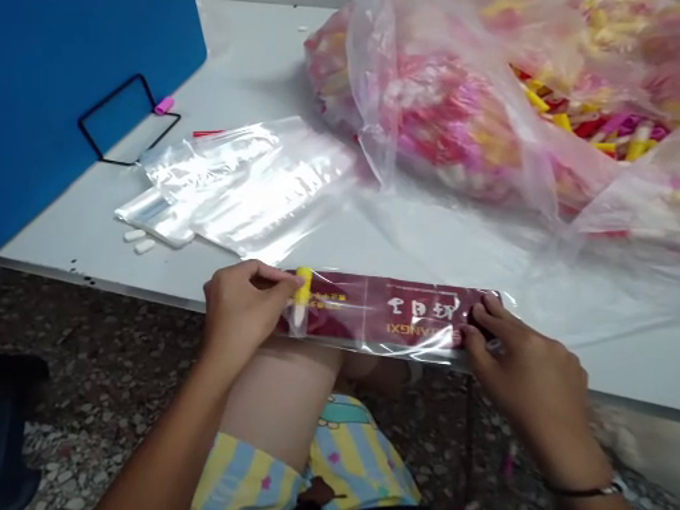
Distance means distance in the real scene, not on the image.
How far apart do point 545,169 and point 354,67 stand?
0.252 metres

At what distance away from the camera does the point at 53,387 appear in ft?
3.072

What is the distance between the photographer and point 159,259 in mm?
428

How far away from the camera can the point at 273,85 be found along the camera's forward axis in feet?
2.155

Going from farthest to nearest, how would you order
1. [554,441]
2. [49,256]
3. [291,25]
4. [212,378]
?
[291,25] → [49,256] → [554,441] → [212,378]

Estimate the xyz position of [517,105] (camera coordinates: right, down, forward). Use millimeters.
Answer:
(184, -208, 436)

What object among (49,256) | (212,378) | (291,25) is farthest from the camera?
(291,25)

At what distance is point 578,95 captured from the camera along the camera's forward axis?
20.42 inches

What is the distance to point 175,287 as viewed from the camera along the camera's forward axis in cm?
42.2

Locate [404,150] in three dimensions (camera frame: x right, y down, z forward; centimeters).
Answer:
(7.5, -16.3, 48.2)

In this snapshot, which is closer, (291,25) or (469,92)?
(469,92)

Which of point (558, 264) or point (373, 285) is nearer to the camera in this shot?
point (373, 285)

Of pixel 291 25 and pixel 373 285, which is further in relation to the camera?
pixel 291 25

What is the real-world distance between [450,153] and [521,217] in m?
0.128

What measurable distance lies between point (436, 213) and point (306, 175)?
0.162 metres

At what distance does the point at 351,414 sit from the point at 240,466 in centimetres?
13.8

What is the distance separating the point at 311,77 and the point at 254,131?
0.531 ft

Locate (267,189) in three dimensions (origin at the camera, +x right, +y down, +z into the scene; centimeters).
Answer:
(-8.5, -10.2, 47.7)

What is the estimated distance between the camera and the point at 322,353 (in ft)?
1.491

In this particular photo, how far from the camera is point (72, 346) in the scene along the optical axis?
0.984 meters

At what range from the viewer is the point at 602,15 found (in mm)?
544

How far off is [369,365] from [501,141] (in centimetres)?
44.3

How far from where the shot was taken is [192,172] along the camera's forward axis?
18.20 inches
